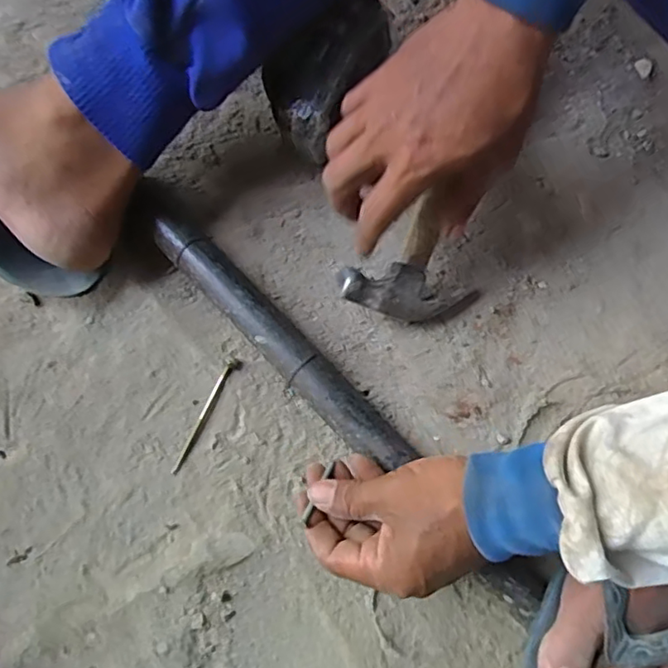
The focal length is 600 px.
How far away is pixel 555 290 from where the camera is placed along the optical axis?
476 millimetres

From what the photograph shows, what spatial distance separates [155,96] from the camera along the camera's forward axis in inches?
15.27

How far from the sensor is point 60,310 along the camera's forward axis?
472 mm

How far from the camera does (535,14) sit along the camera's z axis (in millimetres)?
299

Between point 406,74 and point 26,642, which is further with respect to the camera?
point 26,642

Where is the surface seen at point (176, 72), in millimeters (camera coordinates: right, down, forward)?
(-101, -167, 385)

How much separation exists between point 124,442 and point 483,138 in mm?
323

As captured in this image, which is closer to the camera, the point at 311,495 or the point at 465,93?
the point at 465,93

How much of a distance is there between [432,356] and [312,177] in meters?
0.176

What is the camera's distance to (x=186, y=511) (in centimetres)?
43.0

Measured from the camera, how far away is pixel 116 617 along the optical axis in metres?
0.414

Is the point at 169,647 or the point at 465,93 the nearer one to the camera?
the point at 465,93

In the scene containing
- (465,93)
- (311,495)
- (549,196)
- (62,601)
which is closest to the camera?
(465,93)

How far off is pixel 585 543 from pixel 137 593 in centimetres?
29.9

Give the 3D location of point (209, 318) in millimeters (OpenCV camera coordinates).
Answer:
(-97, -12, 466)

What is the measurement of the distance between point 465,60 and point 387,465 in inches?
10.02

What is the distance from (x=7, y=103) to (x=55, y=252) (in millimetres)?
100

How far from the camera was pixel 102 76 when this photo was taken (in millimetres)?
385

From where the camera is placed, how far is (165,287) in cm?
47.3

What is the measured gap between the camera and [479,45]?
1.031ft

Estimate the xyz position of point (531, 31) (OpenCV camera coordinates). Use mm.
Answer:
(99, -153, 303)

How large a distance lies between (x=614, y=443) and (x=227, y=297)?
27.1cm

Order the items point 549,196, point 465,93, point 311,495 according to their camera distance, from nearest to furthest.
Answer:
1. point 465,93
2. point 311,495
3. point 549,196
